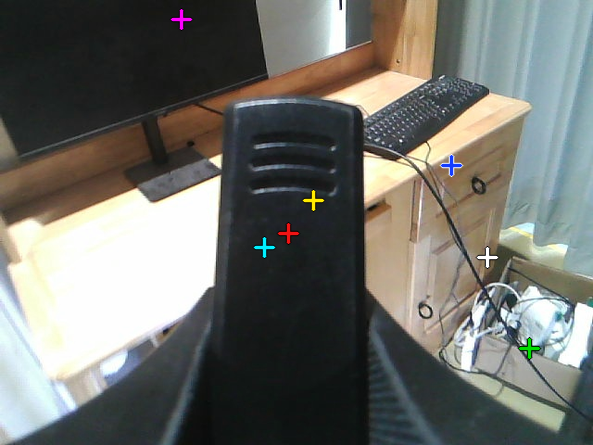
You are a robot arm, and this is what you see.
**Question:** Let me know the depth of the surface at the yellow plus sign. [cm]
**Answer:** 10 centimetres

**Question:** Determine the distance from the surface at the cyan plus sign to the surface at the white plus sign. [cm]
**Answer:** 140 centimetres

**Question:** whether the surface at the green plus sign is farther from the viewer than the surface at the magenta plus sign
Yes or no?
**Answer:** yes

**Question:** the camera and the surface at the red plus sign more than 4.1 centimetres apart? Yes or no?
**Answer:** yes

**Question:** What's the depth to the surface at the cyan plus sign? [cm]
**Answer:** 10 centimetres

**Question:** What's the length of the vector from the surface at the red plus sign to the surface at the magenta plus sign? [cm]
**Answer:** 85 centimetres

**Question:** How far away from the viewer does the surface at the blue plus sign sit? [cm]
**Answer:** 98 centimetres

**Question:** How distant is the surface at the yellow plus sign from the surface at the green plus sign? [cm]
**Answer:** 136 centimetres

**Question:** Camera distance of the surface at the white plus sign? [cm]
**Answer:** 135 centimetres

